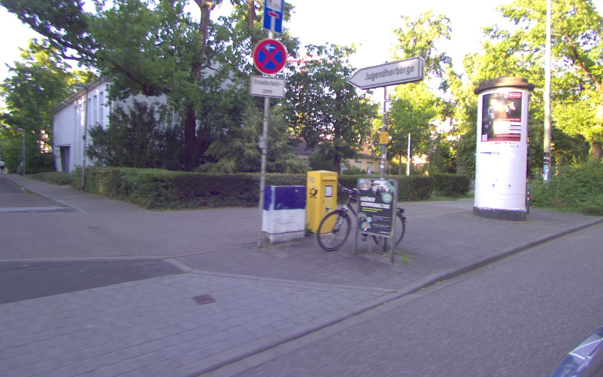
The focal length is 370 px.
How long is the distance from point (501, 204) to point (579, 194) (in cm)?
743

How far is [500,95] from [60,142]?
39.2 metres

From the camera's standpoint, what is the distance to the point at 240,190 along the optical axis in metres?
11.7

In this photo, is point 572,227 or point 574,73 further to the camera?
point 574,73

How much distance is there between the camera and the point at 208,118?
1757cm

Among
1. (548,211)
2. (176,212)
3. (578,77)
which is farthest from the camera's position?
(578,77)

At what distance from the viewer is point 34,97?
36121mm

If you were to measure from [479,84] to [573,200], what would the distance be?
304 inches

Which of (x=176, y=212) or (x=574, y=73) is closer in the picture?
(x=176, y=212)

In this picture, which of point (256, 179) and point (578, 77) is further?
point (578, 77)

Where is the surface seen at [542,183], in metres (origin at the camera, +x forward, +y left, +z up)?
(17.65, -11.31, 0.26)

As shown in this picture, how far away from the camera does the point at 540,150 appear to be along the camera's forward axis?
35495 millimetres

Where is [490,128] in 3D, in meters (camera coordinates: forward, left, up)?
(11.49, -5.85, 1.80)

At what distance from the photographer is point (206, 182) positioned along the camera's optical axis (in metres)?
11.0

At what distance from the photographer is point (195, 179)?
10.8 meters

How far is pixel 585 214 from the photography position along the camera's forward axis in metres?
13.7

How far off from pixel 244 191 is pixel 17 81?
115 ft

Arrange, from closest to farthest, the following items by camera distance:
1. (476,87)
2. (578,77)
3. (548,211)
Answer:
(476,87) < (548,211) < (578,77)

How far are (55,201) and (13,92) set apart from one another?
32328mm

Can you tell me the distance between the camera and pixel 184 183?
1058cm

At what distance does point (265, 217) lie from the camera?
6739mm

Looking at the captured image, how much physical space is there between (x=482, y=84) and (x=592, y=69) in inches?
533

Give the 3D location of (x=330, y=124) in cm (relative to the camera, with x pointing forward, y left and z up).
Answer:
(2778, -219, 471)
